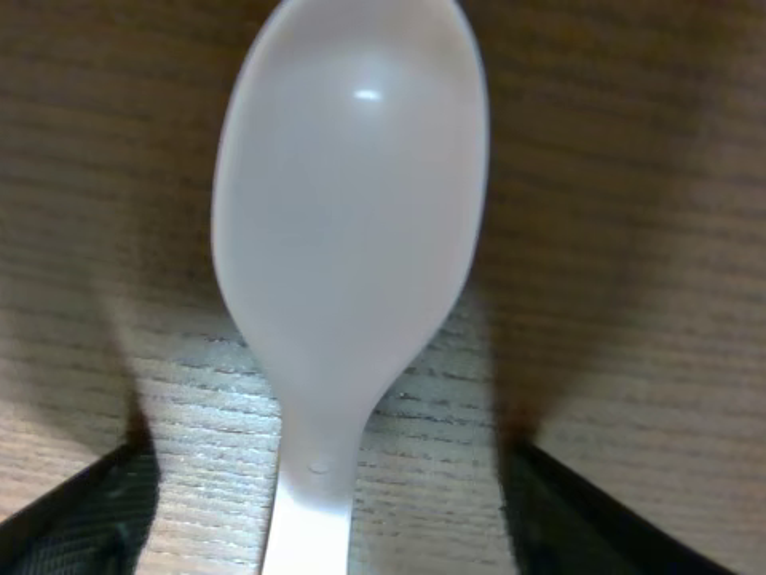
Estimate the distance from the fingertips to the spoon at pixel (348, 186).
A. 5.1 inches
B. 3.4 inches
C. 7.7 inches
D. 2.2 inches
D.
